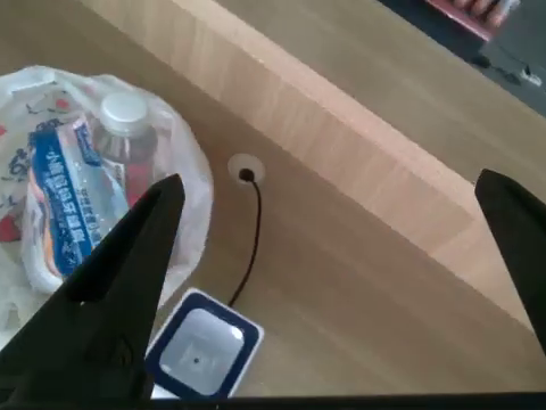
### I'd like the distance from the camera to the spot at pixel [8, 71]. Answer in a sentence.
The range from the camera to the spot at pixel [8, 71] is 488 mm.

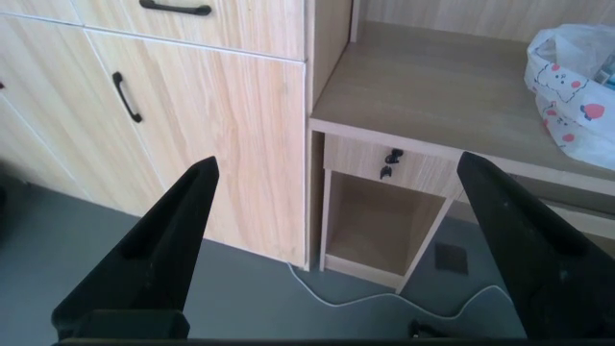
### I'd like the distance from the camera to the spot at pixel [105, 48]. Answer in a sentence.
The range from the camera to the spot at pixel [105, 48] is 563 mm.

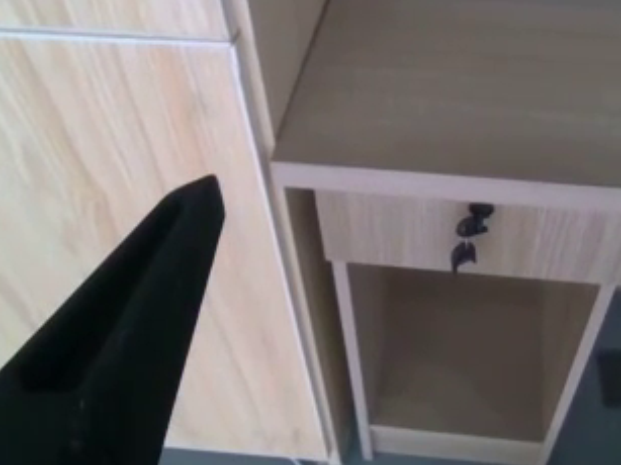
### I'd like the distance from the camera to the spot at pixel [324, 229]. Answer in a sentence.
The range from the camera to the spot at pixel [324, 229] is 573 mm.

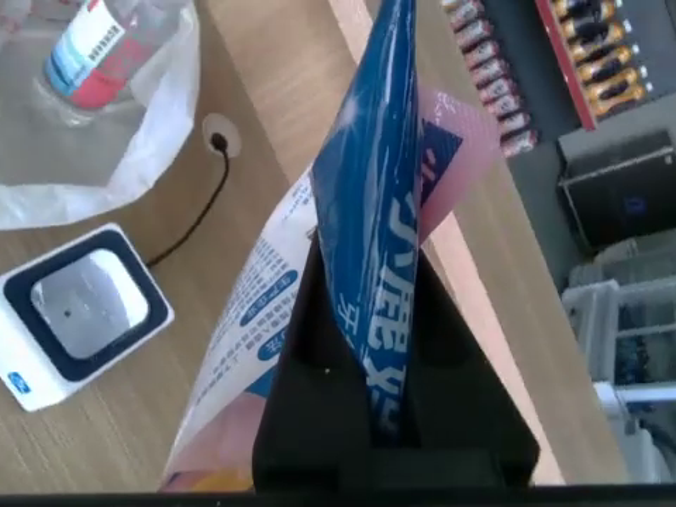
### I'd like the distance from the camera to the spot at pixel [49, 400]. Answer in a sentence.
The range from the camera to the spot at pixel [49, 400] is 299 mm.

